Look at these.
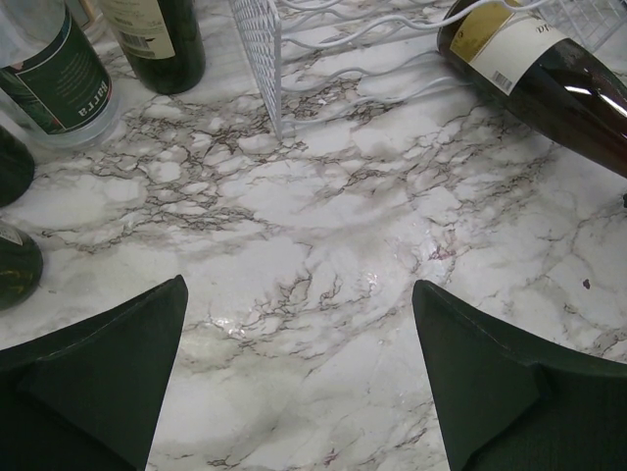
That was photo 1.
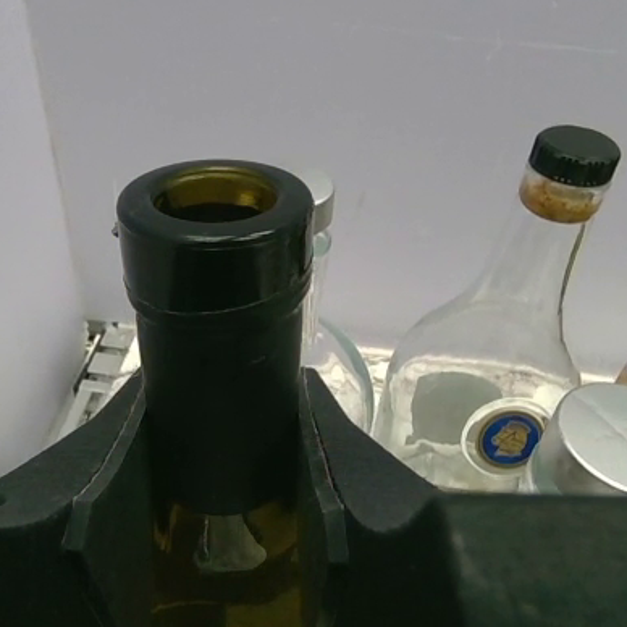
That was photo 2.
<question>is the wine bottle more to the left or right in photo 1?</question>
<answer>Left</answer>
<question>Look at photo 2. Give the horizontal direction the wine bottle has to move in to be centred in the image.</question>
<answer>Right</answer>
